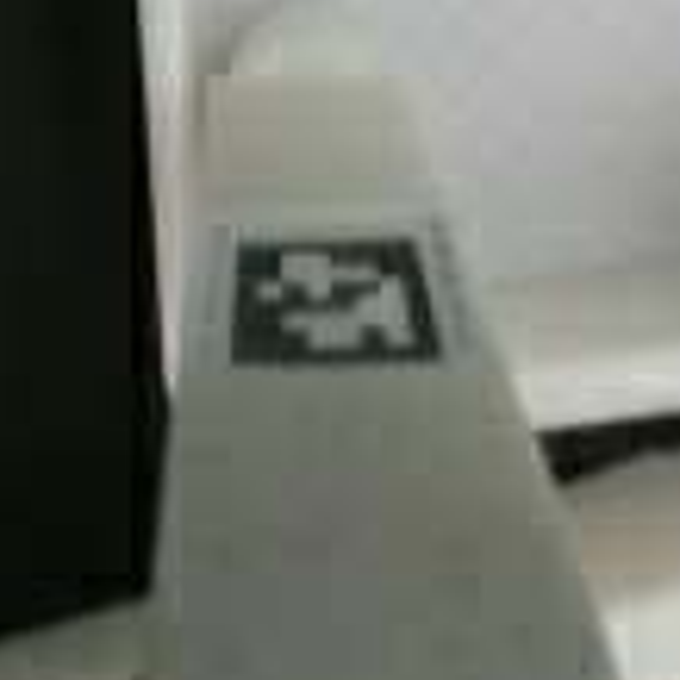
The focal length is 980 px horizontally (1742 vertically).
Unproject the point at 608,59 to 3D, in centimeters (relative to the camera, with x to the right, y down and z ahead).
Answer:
(5.1, -3.0, 19.0)

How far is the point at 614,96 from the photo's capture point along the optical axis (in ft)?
0.629

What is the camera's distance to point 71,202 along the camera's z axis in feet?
0.626

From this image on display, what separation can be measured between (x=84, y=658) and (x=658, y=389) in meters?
0.115

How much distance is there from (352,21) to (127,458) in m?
0.069

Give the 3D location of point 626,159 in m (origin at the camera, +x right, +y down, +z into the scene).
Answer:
(0.056, -0.020, 0.195)

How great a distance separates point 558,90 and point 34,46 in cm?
10.1

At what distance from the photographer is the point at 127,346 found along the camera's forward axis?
0.197 meters

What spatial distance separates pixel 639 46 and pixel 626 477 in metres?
0.050

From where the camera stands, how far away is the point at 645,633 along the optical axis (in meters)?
0.186

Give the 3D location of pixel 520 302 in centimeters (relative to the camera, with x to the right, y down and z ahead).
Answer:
(3.6, -0.4, 19.6)

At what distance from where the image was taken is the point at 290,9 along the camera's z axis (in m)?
0.181

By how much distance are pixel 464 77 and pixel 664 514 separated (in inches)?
2.47

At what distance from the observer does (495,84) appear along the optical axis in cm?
18.9

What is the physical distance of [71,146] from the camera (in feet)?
0.619

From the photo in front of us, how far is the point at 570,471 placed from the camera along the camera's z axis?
0.209 meters

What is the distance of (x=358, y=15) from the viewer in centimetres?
18.5
